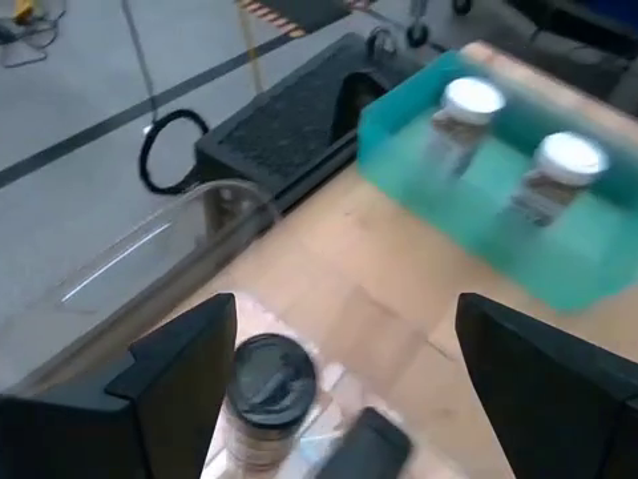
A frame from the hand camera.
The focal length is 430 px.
How far away does the spot at [141, 453] sit from the point where this was shot (centimeters)? Answer: 6.0 cm
is the spot at [188, 268] nearer to camera compared to the spot at [457, 29] Answer: yes
At what distance from the camera does the spot at [253, 36] appear (centimeters)? Answer: 211.2 cm
Can you tell how far the spot at [328, 382] is from the camera (centimeters)? Answer: 30.3 cm
Between the spot at [374, 40] and the spot at [178, 220], which is at greater depth? Answer: the spot at [374, 40]
How much distance lies between the spot at [328, 382] and the spot at [457, 29], point to point (centimeters)? Answer: 254.1 cm
